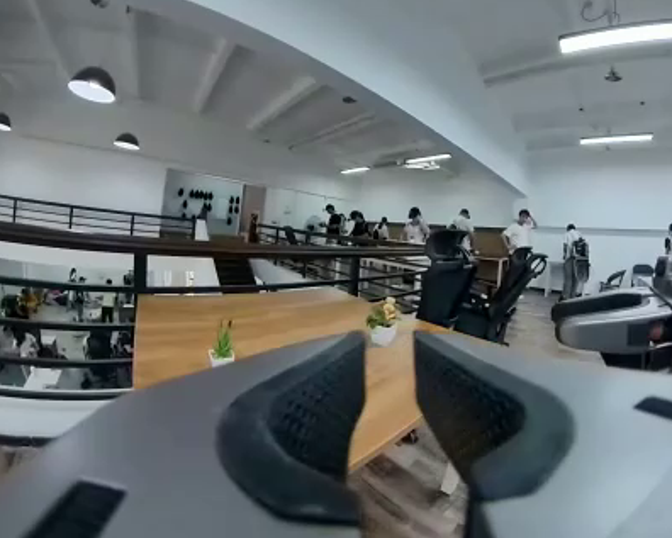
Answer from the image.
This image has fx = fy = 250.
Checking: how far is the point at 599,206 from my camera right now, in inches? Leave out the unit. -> 126.0
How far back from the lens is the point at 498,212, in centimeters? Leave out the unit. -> 457.2
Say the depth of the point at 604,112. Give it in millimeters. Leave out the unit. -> 2275
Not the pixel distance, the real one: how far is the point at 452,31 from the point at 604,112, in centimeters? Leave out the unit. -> 319.8
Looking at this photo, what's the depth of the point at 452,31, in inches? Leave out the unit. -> 78.4
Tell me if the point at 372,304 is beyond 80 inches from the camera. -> No.
